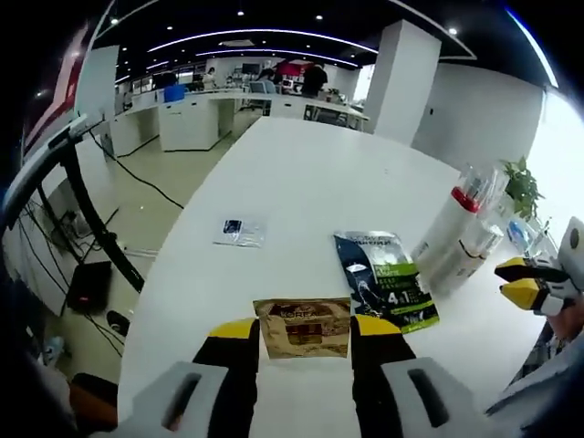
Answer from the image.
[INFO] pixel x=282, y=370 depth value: 13 centimeters
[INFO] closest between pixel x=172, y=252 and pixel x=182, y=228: pixel x=172, y=252
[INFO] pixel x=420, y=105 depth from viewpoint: 183 centimeters
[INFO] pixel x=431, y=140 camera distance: 241 centimeters
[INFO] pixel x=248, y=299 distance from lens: 18 centimeters
